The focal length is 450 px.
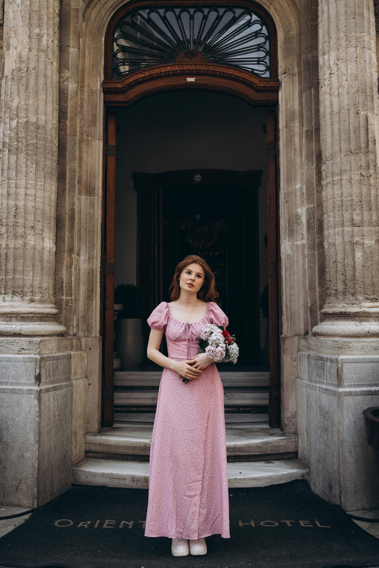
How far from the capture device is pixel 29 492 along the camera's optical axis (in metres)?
3.61

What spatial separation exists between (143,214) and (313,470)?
617 cm

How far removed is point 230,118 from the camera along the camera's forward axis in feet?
29.8

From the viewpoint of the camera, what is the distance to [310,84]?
4776mm

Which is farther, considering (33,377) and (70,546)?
(33,377)

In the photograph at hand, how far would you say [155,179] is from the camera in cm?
900

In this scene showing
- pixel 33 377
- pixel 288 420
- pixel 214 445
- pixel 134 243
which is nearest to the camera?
pixel 214 445

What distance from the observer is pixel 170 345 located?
3030 millimetres

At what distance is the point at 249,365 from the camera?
806 cm

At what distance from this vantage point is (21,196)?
4206 mm

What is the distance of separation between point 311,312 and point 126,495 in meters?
2.47

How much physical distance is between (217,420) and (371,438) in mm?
1193

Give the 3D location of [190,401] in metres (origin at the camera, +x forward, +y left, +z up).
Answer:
(2.88, 0.00, -0.75)

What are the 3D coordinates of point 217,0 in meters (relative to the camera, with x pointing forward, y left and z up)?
(5.15, -0.32, 3.31)

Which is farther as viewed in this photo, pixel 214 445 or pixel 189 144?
pixel 189 144

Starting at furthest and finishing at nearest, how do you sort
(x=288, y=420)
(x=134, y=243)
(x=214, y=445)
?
(x=134, y=243)
(x=288, y=420)
(x=214, y=445)

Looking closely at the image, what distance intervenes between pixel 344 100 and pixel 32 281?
133 inches

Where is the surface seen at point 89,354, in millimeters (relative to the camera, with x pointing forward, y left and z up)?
(4709, 1045, -740)

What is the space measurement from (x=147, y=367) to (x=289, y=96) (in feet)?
15.1

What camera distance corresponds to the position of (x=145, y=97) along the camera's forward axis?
16.9 ft

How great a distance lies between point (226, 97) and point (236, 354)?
24.9 ft

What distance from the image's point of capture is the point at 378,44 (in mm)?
4649

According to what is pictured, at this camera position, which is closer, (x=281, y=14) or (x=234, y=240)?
(x=281, y=14)
